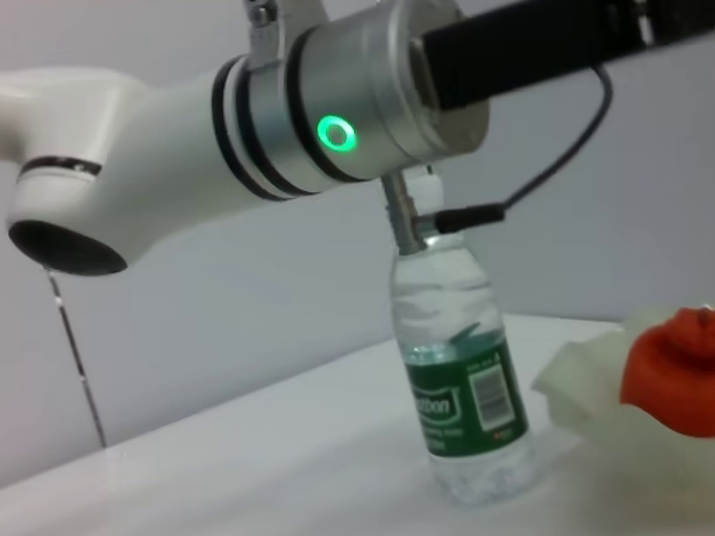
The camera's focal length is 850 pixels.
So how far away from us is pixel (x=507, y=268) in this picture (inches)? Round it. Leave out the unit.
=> 34
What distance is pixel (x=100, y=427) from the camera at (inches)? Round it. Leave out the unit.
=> 32
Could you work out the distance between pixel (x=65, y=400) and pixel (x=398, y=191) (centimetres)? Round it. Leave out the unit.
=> 50
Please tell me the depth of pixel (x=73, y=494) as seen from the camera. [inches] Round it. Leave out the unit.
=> 27
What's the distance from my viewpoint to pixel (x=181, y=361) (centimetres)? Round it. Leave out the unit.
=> 85
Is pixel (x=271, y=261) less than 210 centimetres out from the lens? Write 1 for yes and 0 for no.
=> 1
